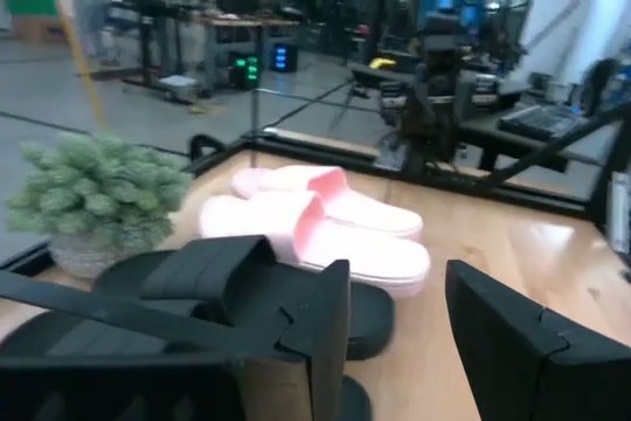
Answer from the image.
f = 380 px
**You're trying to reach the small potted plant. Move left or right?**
left

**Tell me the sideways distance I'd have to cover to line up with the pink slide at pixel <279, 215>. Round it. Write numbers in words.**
nine centimetres left

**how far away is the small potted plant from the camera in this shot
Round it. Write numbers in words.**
thirty-four centimetres

